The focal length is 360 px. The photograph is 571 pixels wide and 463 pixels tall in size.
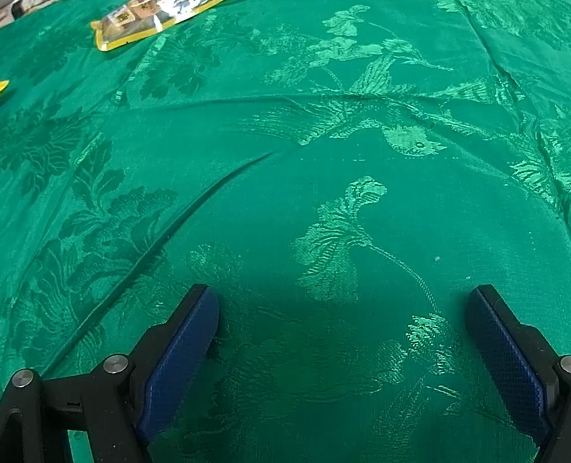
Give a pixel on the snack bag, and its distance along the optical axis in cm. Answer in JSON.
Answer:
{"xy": [167, 6], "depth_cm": 25.7}

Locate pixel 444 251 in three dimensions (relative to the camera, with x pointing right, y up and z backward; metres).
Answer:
(0.059, -0.008, -0.125)

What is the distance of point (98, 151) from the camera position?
0.605 ft

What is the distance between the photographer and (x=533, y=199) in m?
0.130

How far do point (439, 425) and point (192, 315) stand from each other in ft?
0.270

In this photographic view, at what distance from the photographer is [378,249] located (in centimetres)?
13.0

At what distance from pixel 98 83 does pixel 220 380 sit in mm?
229

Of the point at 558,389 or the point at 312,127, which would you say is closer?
the point at 558,389

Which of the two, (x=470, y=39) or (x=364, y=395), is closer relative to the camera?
(x=364, y=395)

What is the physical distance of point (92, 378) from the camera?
0.072 m

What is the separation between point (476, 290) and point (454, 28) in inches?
8.25

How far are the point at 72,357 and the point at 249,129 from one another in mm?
134

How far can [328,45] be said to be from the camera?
0.690ft

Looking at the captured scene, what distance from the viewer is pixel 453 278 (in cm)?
11.9

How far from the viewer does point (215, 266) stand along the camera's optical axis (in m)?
0.136

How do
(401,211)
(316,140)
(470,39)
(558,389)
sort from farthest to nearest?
(470,39) → (316,140) → (401,211) → (558,389)

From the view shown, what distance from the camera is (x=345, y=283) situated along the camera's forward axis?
4.93 inches

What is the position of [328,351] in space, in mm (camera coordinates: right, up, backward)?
(13, -40, -114)
